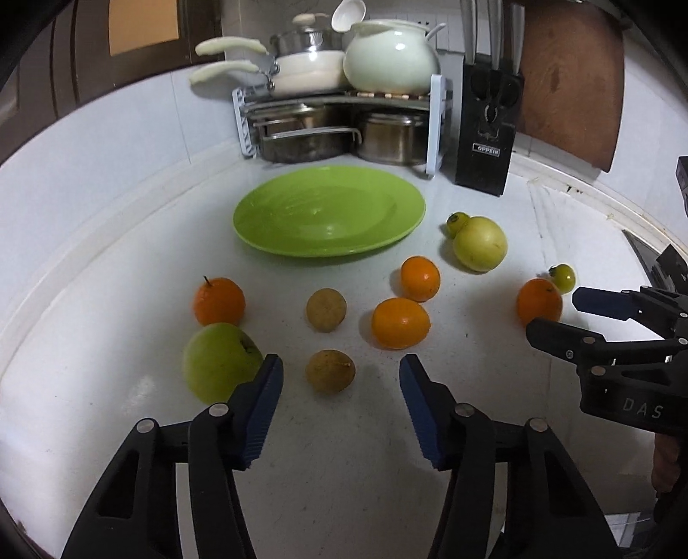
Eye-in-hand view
depth at the green plate at (329, 215): 29.1 centimeters.
point (560, 298) depth (from camera): 15.0 centimeters.
point (486, 278) z distance from camera: 21.3 centimeters.
